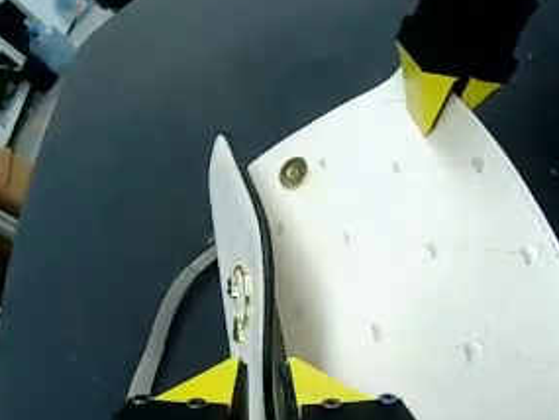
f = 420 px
<question>the pale strap near (163,318) further than 0.53 m from cam
Return a boolean.</question>
<answer>False</answer>
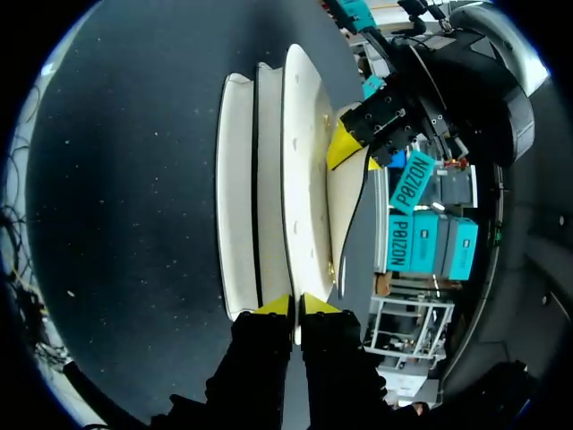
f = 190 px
<question>the white bag near (269,179) further than 0.06 m from cam
Return a boolean.</question>
<answer>True</answer>
